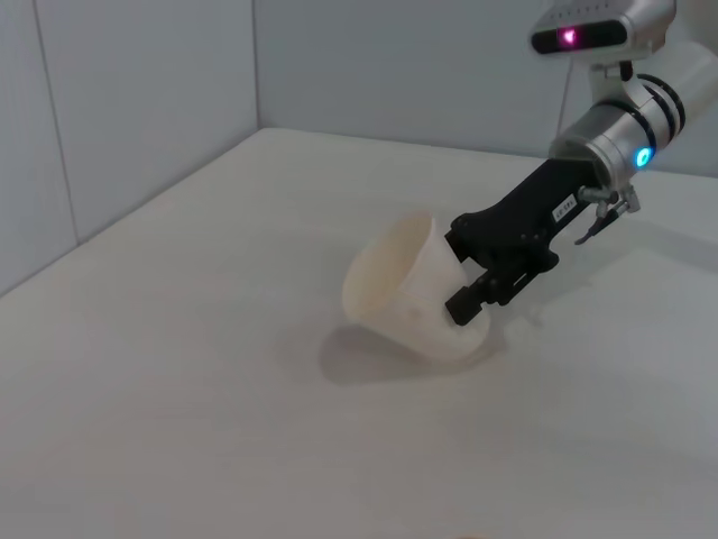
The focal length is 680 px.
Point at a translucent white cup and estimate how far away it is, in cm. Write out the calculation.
Location: (387, 275)
Edges: (374, 242), (447, 361)
Size in the image = √((447 − 374)² + (361 − 242)²) = 140 px
Actual size ≈ 9.8 cm
Depth = focal length × actual size ÷ size in the image = 680 × 9.8 ÷ 140 = 47.6 cm
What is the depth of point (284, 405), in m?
0.430
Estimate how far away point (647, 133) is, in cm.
46.4
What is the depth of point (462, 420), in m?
0.426
